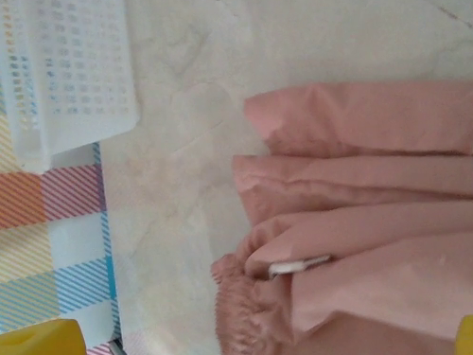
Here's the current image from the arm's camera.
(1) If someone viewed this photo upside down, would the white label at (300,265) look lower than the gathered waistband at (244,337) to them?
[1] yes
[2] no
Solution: 1
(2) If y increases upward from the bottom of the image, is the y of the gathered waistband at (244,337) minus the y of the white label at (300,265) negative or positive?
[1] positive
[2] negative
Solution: 2
